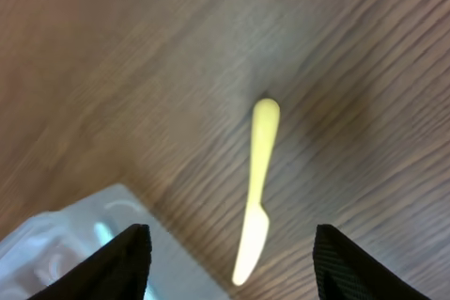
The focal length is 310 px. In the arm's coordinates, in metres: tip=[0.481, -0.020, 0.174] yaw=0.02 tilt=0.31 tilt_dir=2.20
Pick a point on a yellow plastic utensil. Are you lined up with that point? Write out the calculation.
Yellow plastic utensil: pixel (265, 116)
Going straight down, the gripper lands at: (264, 135)
Error right in the image ~ 0.001 m
Error up in the image ~ 0.017 m
Image right, in the arm's axes = (cos(yaw), sin(yaw)) = (cos(0.02), sin(0.02)) = (1.000, 0.020)
Image up, in the arm's axes = (-sin(yaw), cos(yaw)) = (-0.020, 1.000)
Move = error right * image right + error up * image up = 0.001 * (1.000, 0.020) + 0.017 * (-0.020, 1.000) = (0.001, 0.017) m
Target = tip + move = (0.481, -0.020) + (0.001, 0.017) = (0.482, -0.003) m
Distance to move = sqrt(0.001**2 + 0.017**2) = 0.017 m
Lined up (within 0.02 m)? 0.017 < 0.02, so yes
